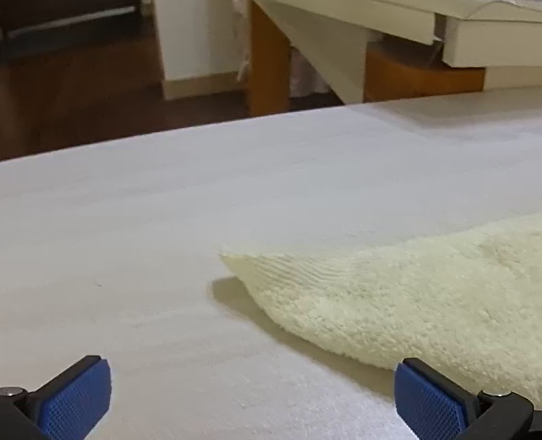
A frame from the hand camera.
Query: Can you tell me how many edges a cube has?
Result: Twelve edges
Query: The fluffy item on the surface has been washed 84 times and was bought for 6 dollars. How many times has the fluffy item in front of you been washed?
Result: It has been washed 84 times.
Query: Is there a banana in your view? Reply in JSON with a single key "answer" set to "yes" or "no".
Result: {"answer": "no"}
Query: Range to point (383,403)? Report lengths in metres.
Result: 0.184 meters
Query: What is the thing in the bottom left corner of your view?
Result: It is one of my gripper's fingers, with a blue pad.
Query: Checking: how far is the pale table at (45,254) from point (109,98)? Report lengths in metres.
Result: 1.904 meters
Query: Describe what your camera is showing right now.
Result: A fluffy, pale yellow-green cloth lies on a whitish surface between my two blue-padded gripper fingers and the right edge of the view, with wooden furniture and a dark floor in the background.
